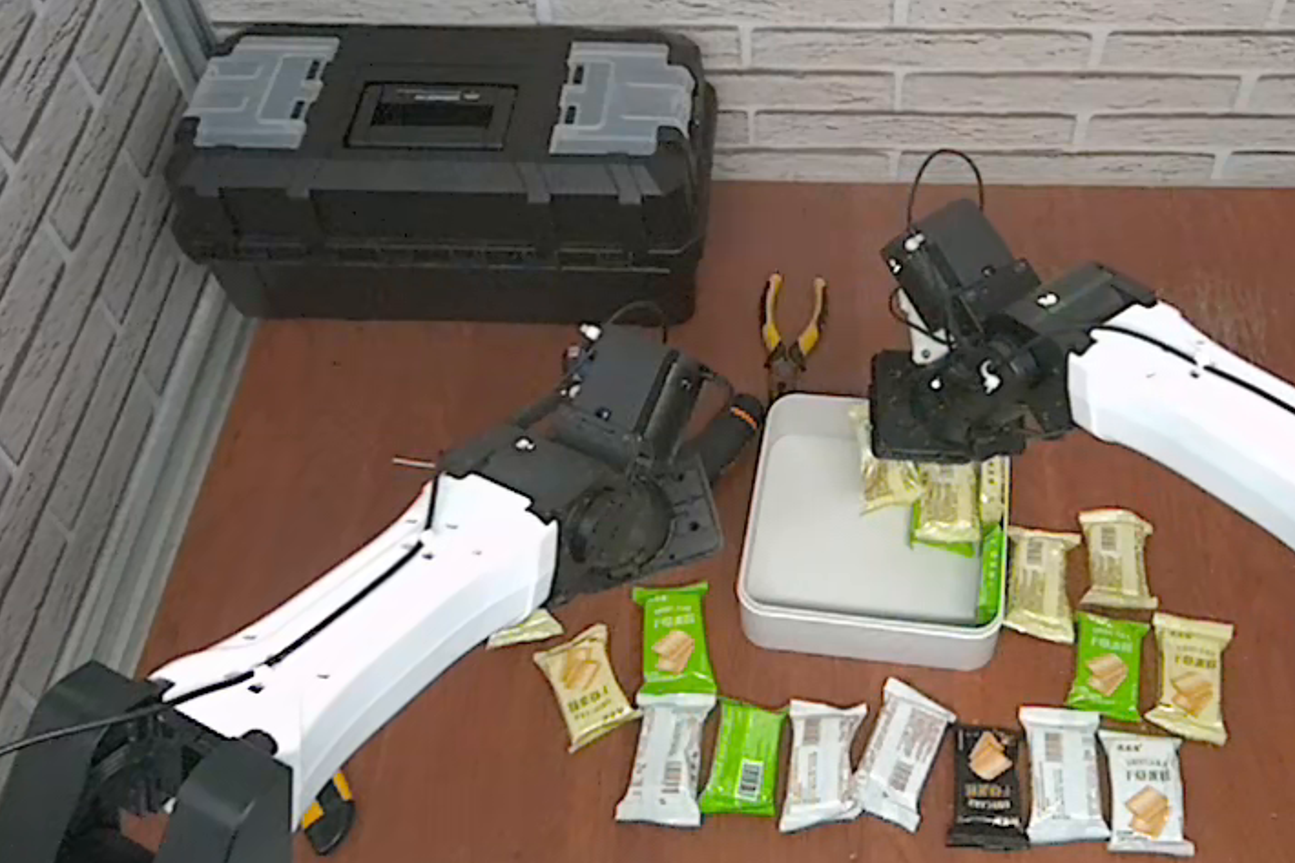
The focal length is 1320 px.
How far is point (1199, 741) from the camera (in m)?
0.899
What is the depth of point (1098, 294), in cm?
68.9
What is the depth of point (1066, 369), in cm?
66.3
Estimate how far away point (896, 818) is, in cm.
86.7
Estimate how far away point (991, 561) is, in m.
0.935
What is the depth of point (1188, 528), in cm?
100.7
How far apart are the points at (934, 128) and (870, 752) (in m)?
0.578
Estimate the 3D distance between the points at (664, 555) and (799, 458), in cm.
26.8
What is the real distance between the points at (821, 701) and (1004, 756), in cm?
12.8
